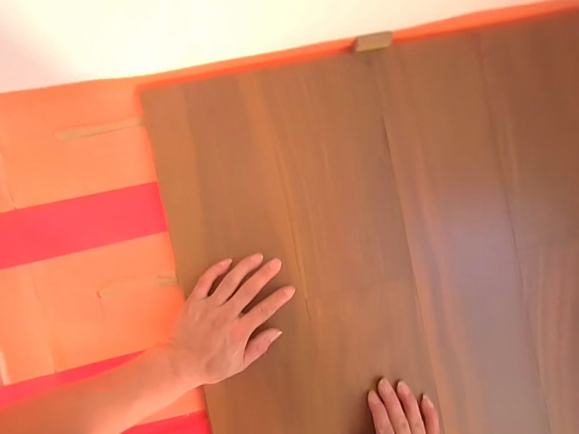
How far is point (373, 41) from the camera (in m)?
0.439
